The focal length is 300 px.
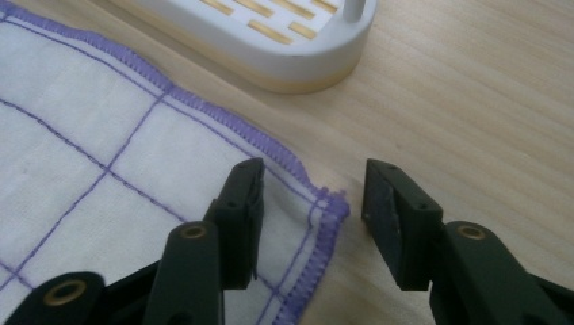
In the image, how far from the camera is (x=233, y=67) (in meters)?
0.129

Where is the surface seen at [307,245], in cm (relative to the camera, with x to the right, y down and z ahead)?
(0.8, 3.1, 10.8)

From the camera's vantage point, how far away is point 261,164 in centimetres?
9.8

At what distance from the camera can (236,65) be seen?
12.6 cm

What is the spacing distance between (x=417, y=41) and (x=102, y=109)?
0.150 m

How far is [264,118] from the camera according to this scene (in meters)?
0.127

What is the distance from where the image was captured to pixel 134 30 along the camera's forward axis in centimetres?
14.5

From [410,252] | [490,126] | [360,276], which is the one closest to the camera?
[410,252]

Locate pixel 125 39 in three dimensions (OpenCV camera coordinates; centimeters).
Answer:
(-7.9, -6.0, 14.3)

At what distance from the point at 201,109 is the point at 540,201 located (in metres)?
0.142

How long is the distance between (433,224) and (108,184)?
116 millimetres

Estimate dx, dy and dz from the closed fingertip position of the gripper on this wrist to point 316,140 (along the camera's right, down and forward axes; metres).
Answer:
(0.004, -0.016, 0.011)

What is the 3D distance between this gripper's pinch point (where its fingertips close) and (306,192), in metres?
0.006

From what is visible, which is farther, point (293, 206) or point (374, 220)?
point (293, 206)

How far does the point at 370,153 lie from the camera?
121mm

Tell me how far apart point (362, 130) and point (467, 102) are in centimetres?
5.0

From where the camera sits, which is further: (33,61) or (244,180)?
(33,61)

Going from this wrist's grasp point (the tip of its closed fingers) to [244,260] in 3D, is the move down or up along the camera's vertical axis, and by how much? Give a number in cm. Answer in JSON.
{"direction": "down", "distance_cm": 1.7}

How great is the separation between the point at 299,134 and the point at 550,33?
0.440 feet

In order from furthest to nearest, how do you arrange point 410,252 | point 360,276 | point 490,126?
1. point 490,126
2. point 360,276
3. point 410,252

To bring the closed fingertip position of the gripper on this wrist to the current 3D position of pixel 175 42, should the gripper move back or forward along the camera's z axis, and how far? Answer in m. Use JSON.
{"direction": "forward", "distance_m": 0.029}

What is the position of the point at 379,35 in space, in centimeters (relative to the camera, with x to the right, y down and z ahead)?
(4.5, -6.2, 14.3)

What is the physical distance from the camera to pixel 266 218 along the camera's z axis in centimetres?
11.2

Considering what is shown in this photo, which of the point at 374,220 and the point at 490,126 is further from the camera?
the point at 490,126

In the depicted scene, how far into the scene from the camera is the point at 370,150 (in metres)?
0.122

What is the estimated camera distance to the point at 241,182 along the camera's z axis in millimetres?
81

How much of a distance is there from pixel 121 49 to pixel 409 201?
14.5 cm
